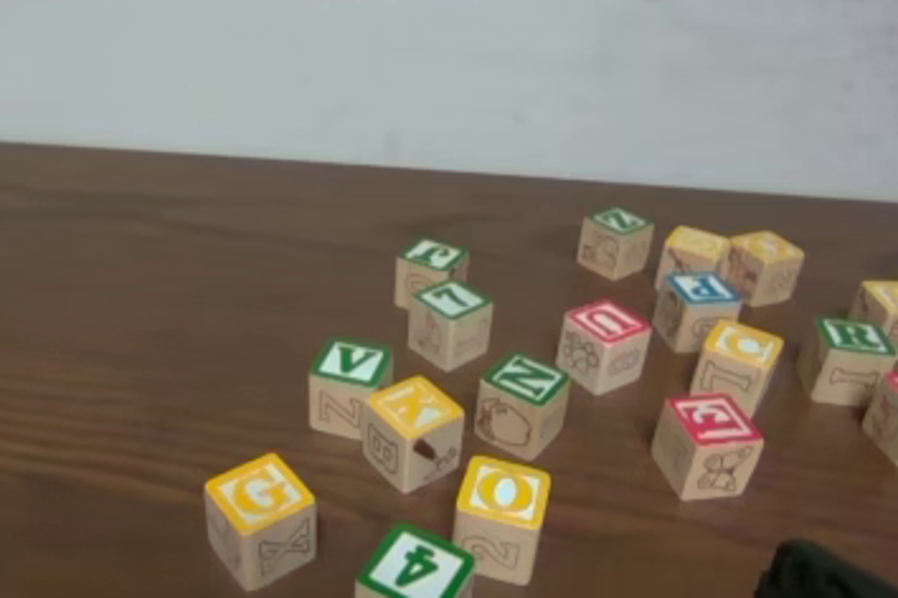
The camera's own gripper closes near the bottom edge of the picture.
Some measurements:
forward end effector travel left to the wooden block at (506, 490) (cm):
16.3
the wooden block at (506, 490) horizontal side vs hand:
right
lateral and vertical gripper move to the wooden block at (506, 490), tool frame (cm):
5.4 to the right, then 11.9 down
